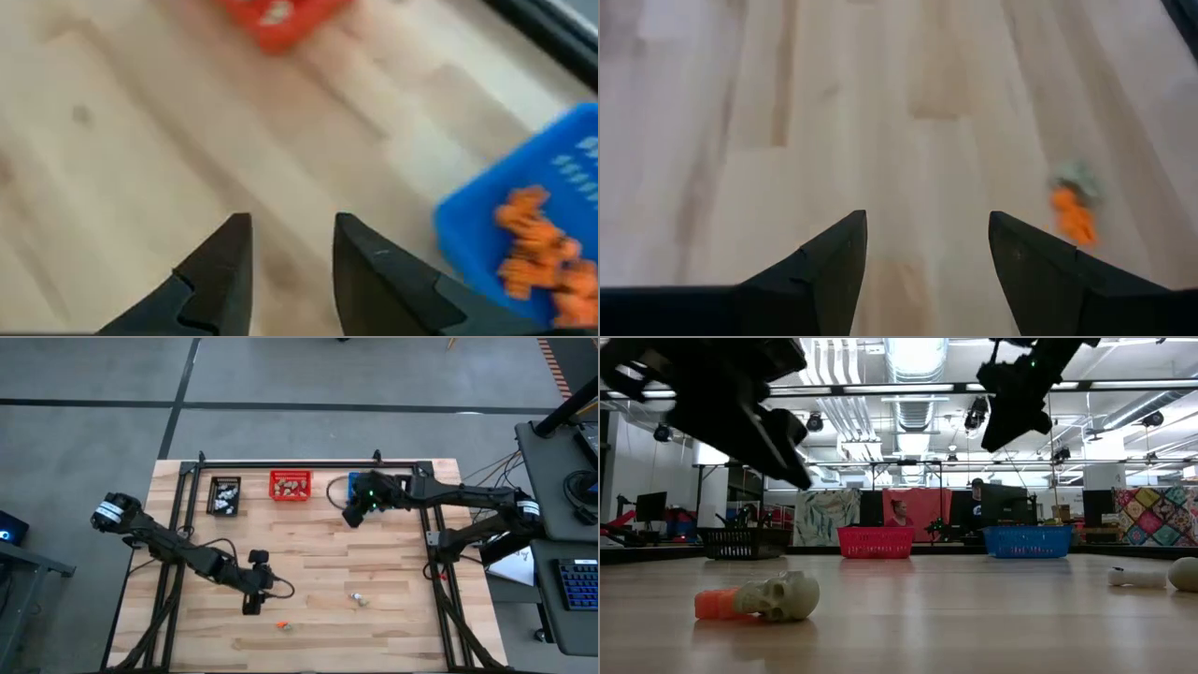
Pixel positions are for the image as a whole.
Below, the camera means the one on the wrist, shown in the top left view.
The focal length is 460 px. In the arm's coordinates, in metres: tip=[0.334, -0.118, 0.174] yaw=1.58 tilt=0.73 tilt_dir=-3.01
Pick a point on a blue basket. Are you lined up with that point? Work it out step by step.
Blue basket: pixel (579, 229)
Where the gripper would land if lowered straight down: (310, 301)
Offset right in the image ≈ 0.162 m
Offset up in the image ≈ 0.040 m
Image right, in the arm's axes = (cos(yaw), sin(yaw)) = (cos(1.58), sin(1.58)) = (-0.009, 1.000)
Image up, in the arm's axes = (-sin(yaw), cos(yaw)) = (-1.000, -0.009)
Move = offset right * image right + offset up * image up = 0.162 * (-0.009, 1.000) + 0.040 * (-1.000, -0.009) = (-0.041, 0.162) m
Target = tip + move = (0.334, -0.118) + (-0.041, 0.162) = (0.293, 0.044) m
Distance to move = sqrt((-0.041)^2 + 0.162^2) = 0.167 m
Lined up (within 0.02 m)? 0.167 >= 0.02, so no
